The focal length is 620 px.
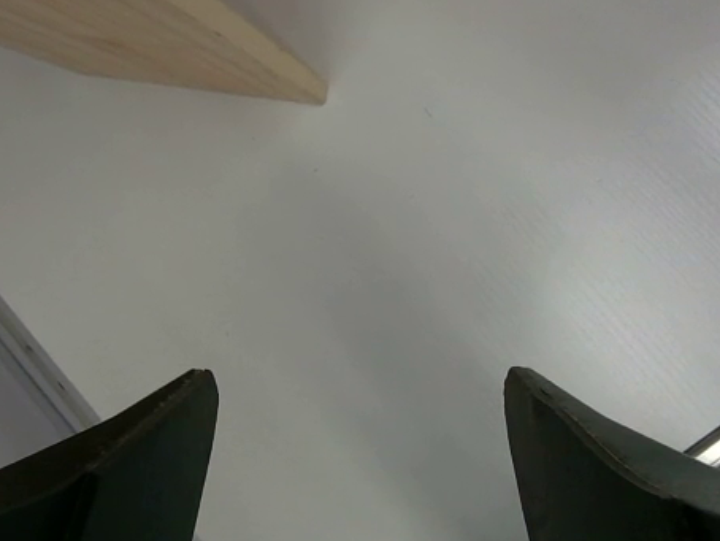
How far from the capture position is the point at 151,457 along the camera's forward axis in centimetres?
10.3

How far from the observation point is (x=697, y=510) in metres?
0.065

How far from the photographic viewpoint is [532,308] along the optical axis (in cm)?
40.7

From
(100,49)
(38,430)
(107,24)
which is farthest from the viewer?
(38,430)

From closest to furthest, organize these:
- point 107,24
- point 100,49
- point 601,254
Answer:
point 107,24, point 100,49, point 601,254

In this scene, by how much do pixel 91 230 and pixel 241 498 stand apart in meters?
0.240

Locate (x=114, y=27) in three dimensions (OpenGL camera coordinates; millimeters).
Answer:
(-116, 115, -296)

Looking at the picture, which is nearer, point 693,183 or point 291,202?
point 693,183

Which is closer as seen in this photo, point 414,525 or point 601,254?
point 601,254

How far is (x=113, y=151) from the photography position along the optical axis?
1.560ft

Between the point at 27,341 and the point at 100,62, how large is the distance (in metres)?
0.254

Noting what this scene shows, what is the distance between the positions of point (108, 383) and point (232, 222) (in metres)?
0.169

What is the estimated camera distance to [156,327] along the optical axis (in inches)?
18.77

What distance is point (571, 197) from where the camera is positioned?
397 millimetres

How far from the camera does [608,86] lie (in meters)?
0.389

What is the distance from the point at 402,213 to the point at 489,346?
0.353ft

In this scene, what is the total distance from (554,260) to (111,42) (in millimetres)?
291

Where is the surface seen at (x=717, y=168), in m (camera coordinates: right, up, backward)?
(0.215, 0.061, -0.376)

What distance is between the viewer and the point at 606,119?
1.279ft

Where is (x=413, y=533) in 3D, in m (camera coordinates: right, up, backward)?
(0.038, -0.190, -0.437)

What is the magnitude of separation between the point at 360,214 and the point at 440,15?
0.139 meters

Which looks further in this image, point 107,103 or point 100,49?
point 107,103

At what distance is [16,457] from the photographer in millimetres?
508
